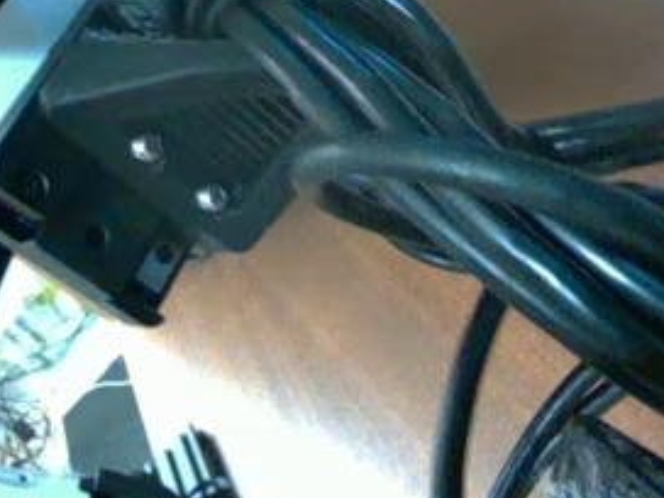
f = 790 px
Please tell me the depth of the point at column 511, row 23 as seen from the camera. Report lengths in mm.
About 835 mm.

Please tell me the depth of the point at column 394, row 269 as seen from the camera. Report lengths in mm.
About 723 mm.

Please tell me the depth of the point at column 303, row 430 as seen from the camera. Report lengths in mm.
About 677 mm.

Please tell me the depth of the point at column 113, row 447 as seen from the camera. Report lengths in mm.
About 2380 mm.

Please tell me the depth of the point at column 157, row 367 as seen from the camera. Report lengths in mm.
About 882 mm.

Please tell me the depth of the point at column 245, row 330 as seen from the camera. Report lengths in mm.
About 816 mm.

